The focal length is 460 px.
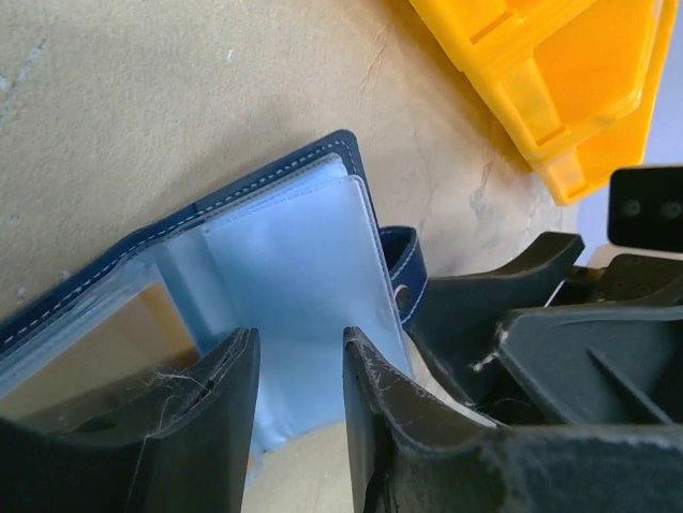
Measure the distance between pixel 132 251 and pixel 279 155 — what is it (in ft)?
0.21

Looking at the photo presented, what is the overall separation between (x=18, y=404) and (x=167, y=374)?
41 mm

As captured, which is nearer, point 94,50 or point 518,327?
point 94,50

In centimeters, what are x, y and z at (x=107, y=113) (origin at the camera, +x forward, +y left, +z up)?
(11.3, 5.9, 3.6)

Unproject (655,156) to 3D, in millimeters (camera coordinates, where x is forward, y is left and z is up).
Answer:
(567, -378, 121)

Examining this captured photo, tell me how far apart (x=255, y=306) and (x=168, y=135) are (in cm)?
5.9

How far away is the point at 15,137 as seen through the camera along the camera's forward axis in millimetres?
98

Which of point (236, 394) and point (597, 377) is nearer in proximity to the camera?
point (236, 394)

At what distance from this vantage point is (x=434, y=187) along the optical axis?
26.6cm

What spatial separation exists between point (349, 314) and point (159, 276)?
0.214ft

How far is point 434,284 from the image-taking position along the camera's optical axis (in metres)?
0.18

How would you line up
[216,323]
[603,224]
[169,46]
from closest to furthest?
[169,46], [216,323], [603,224]

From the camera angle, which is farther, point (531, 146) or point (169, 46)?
point (531, 146)

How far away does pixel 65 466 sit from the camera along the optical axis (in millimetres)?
40

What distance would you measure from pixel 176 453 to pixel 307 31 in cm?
14.9

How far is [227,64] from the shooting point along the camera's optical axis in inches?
5.50

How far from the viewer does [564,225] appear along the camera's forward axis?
0.55 metres

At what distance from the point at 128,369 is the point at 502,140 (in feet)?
0.98

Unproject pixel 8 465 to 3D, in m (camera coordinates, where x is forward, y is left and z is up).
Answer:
(0.033, 0.025, -0.016)

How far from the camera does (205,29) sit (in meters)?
0.13

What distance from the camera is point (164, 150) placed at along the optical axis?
128mm

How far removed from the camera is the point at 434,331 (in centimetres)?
18.5

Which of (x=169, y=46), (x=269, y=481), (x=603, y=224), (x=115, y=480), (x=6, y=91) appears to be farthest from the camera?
(x=603, y=224)
